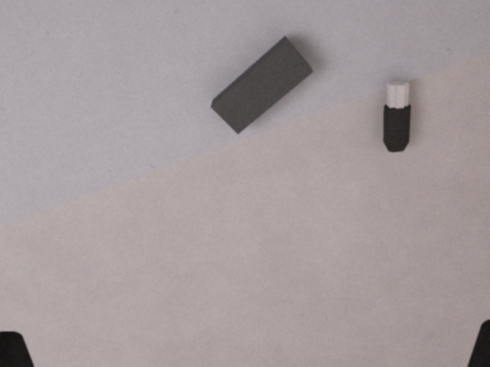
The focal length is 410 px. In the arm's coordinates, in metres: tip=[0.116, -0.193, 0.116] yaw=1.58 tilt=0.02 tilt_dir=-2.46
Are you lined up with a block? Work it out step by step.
Block: at (262, 85)
Going straight down, the gripper lands at: (254, 102)
Error right in the picture ~ 0.005 m
Error up in the picture ~ 0.010 m
Picture right, in the arm's axes = (cos(yaw), sin(yaw)) = (cos(1.58), sin(1.58)) = (-0.009, 1.000)
Picture up, in the arm's axes = (-sin(yaw), cos(yaw)) = (-1.000, -0.009)
Move = error right * picture right + error up * picture up = 0.005 * (-0.009, 1.000) + 0.010 * (-1.000, -0.009) = (-0.010, 0.005) m
Target = tip + move = (0.116, -0.193) + (-0.010, 0.005) = (0.106, -0.188) m
Distance to move = sqrt((-0.010)**2 + 0.005**2) = 0.011 m
Lined up (within 0.02 m)? 0.011 < 0.02, so yes
